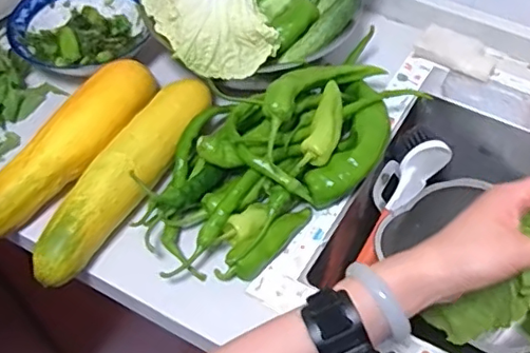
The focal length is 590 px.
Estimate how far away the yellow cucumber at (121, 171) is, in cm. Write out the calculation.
Edge pixels: (201, 81), (34, 278)
Real size ~ 26.1 cm
Apparent size = sqrt((201 - 34)**2 + (278 - 81)**2) = 258 px
Distance from the camera = focal length * real size / apparent size = 590 * 26.1 / 258 = 59.7 cm
